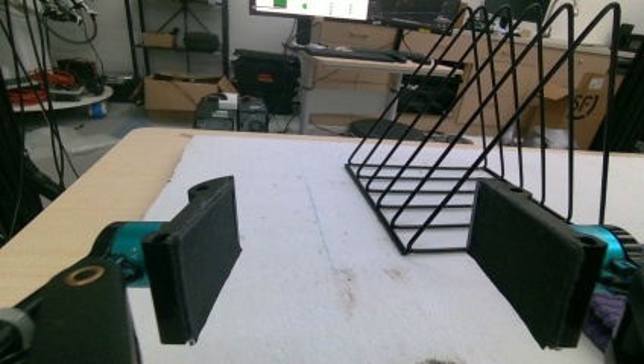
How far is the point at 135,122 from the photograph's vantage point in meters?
2.367

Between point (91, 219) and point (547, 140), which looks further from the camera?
point (547, 140)

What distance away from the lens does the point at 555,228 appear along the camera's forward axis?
7.2 cm

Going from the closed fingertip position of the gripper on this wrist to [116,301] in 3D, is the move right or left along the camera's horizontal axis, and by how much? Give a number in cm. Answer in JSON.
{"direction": "left", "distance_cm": 4.2}

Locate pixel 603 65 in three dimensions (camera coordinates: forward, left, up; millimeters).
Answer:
(2781, -2390, 986)

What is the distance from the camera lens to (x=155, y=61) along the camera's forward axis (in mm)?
2930

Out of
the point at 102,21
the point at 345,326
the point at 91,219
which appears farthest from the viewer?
the point at 102,21

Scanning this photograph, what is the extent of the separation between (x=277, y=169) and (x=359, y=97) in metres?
1.806

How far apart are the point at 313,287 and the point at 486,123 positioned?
319.3 cm

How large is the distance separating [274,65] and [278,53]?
32.6 centimetres

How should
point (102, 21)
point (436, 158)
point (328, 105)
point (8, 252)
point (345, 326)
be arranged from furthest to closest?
1. point (102, 21)
2. point (328, 105)
3. point (436, 158)
4. point (8, 252)
5. point (345, 326)

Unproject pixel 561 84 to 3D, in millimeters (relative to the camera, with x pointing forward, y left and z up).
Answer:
(2880, -2103, 861)

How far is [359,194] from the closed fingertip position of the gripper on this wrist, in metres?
0.219

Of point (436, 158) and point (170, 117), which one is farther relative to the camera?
point (170, 117)

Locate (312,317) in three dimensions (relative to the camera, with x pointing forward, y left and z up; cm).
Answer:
(18.9, 0.6, -7.8)

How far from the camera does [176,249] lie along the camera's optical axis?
0.212 feet

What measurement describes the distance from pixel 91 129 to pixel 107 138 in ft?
0.718

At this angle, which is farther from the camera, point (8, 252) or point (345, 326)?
point (8, 252)

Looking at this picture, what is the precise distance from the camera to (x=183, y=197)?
292 mm

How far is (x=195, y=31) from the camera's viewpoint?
293.0 centimetres

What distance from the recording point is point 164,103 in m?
2.354

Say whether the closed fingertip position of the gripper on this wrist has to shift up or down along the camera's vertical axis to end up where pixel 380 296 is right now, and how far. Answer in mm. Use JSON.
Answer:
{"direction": "down", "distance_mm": 66}

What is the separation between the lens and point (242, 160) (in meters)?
0.377

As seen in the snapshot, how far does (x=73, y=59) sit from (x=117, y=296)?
3303mm

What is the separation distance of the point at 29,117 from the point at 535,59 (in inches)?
151.21

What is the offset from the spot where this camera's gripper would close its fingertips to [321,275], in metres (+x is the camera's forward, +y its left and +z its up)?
(0.108, 0.010, -0.055)

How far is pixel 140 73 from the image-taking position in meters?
2.859
